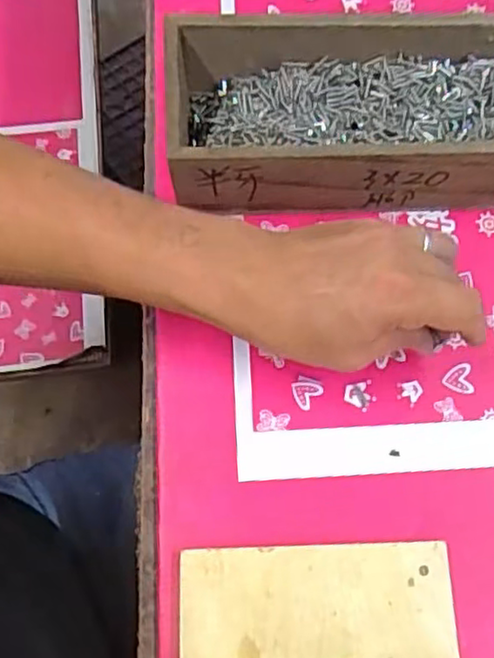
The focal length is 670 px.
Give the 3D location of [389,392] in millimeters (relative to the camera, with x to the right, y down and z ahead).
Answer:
(87, 40, 394)

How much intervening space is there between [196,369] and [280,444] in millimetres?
69

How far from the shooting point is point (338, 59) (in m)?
0.438

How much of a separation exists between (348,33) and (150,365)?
0.237m

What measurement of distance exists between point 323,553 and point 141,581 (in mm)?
101

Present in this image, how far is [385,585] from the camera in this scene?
13.60 inches

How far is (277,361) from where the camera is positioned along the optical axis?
1.306ft

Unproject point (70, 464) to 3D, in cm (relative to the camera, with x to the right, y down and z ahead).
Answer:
(-13.4, 10.7, 51.9)

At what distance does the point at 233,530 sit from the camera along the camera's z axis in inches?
14.18

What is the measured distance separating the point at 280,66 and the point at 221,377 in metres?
0.202

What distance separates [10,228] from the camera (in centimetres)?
32.9

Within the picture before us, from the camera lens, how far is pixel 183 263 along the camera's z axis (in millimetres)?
324

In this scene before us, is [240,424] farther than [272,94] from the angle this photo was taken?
No

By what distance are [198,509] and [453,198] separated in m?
0.250

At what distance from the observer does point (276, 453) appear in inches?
15.05

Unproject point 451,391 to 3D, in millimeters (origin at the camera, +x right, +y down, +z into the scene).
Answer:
(125, 40, 393)

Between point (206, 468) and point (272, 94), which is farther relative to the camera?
point (272, 94)

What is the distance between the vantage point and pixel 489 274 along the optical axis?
42.2 centimetres

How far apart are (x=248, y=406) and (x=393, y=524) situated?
0.106 m

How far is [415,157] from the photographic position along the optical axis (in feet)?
1.262
